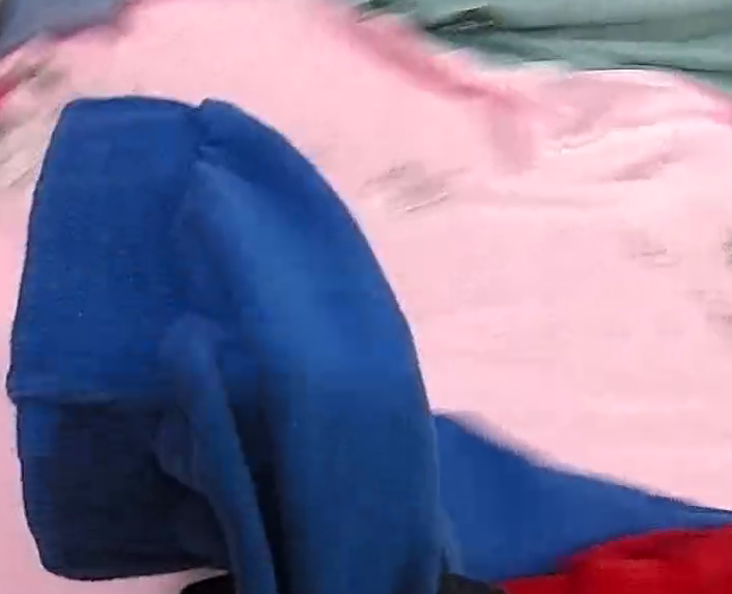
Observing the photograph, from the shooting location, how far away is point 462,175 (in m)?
0.42

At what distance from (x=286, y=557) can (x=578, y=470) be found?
0.24 m

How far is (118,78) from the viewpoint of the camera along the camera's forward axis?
1.426 ft

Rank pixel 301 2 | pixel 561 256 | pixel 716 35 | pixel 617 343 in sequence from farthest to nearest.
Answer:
pixel 716 35 → pixel 301 2 → pixel 561 256 → pixel 617 343

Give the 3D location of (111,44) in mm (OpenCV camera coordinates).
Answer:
(-202, -210, 461)

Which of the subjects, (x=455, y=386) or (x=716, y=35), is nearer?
(x=455, y=386)

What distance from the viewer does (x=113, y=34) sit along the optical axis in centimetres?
46.9

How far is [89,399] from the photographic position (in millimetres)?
83

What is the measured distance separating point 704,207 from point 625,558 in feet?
1.21

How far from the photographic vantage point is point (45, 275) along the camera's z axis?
0.09 m

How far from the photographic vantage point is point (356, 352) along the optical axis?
0.09 metres

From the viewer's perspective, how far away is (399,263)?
357 millimetres

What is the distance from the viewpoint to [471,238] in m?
0.39

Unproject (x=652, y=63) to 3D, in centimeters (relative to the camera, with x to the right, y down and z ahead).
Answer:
(29.1, -24.4, 57.6)

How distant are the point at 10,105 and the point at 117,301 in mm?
406

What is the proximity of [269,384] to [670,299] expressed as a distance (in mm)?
376

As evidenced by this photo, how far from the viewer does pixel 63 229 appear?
0.09m

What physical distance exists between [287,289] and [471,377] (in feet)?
0.78

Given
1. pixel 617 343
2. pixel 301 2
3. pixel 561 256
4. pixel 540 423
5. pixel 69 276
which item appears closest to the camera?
pixel 69 276

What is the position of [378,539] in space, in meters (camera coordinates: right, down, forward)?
(0.002, 0.034, 0.085)

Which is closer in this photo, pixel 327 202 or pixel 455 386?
pixel 327 202

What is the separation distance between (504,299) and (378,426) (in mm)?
281
